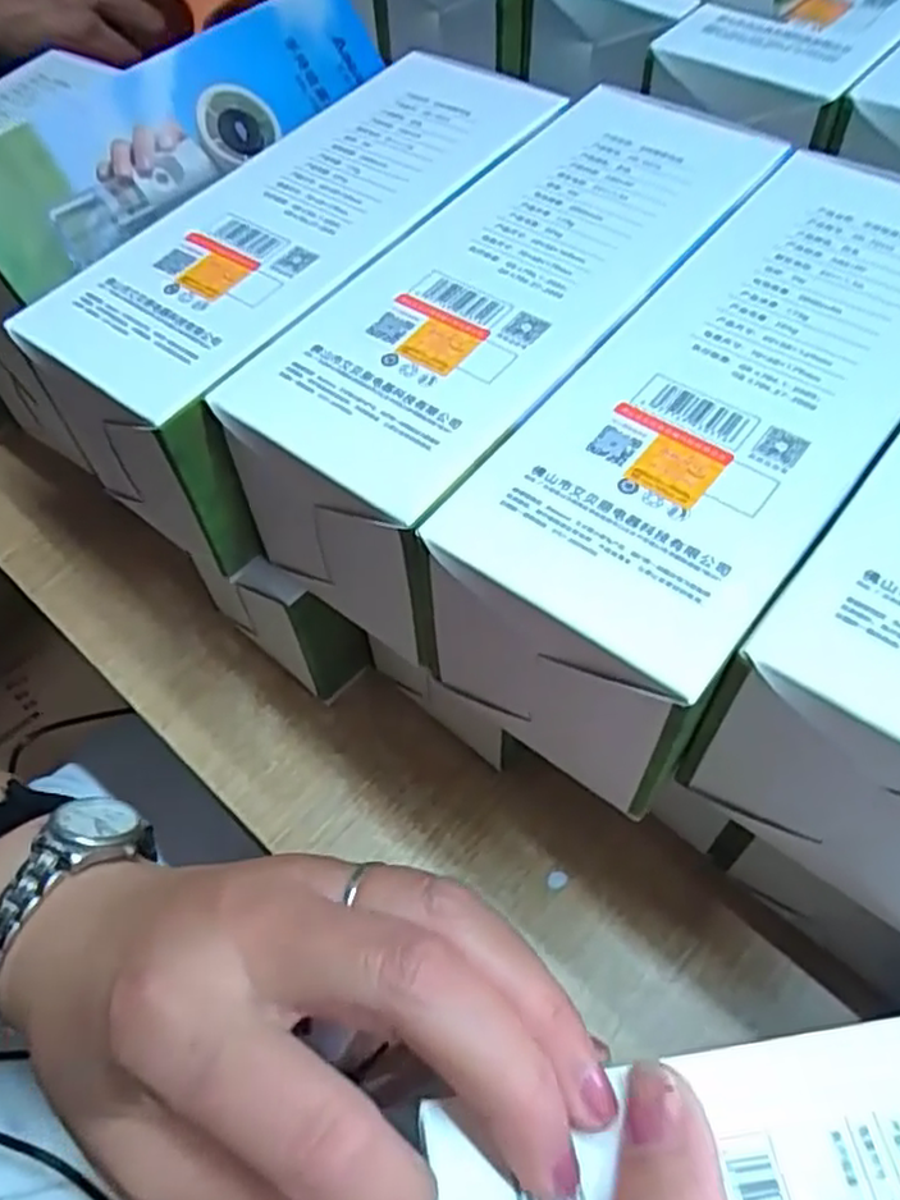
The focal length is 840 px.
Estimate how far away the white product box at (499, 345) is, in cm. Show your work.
Opposite edges: (635, 95), (287, 572)
True span ≈ 18.1 cm
Span in pixels = sqrt((635 - 287)^2 + (572 - 95)^2) = 590 px
Distance from the camera = focal length * true span / span in pixels = 840 * 18.1 / 590 = 25.8 cm
